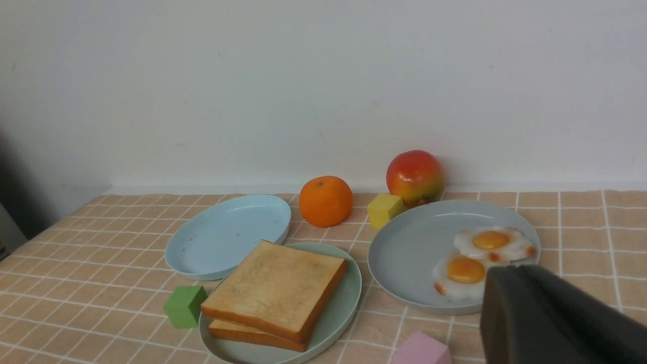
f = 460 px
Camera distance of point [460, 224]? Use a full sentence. Relative to the camera, point [460, 224] sits at a depth of 57.1 cm.
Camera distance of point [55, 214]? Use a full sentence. Relative to the camera, point [55, 214] sits at a depth of 110.9 cm.
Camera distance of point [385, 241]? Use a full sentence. Relative to the camera, point [385, 241] sits at a depth of 56.9 cm.
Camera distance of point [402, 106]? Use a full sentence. Relative to the camera, point [402, 106] sits at a depth of 61.8 cm.
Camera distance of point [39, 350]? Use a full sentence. Relative to the camera, point [39, 350] sits at a depth of 57.4 cm.
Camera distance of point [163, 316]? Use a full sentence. Relative to the camera, point [163, 316] sits at a depth of 57.0 cm.
